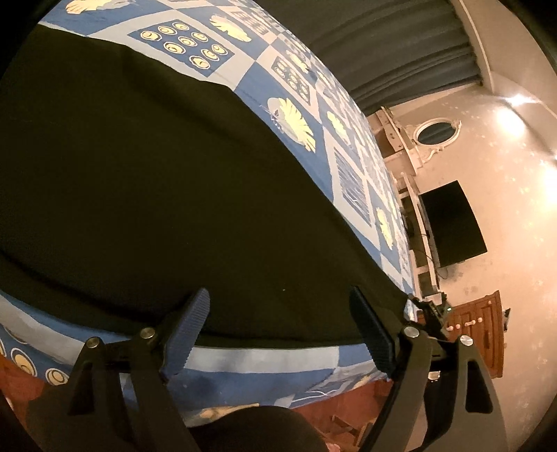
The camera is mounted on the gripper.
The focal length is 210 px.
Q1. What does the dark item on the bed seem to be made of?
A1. It seems to be made of fabric.

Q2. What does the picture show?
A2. A gripper's dark fingers are over a bed with a blue and white patterned sheet and a dark garment laid out on it, with a screen on the wall beyond.

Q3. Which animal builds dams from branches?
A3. The beaver

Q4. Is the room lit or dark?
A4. Lit, with bright wall glare

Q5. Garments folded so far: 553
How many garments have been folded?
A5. 553 garments have been folded so far.

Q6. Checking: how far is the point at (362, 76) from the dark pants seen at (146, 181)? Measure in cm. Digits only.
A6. 320.1

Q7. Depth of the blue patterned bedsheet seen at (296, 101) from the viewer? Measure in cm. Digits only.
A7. 39.5

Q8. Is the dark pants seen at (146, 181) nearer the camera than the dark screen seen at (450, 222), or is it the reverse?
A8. dark pants

